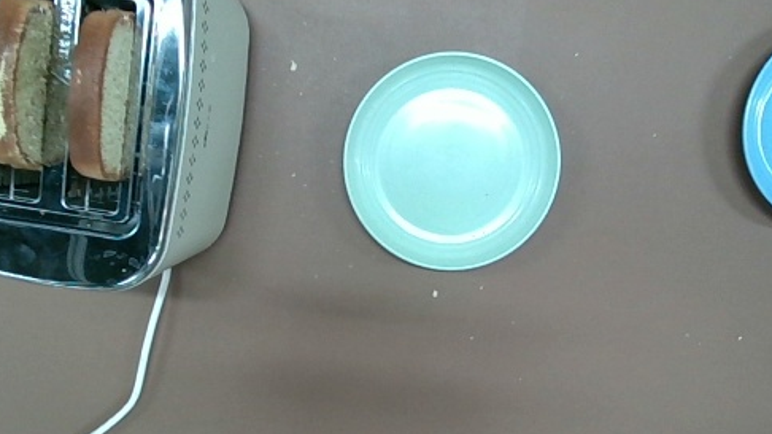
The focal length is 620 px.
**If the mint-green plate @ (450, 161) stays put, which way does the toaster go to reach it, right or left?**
Right

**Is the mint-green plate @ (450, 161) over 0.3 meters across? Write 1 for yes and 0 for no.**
0

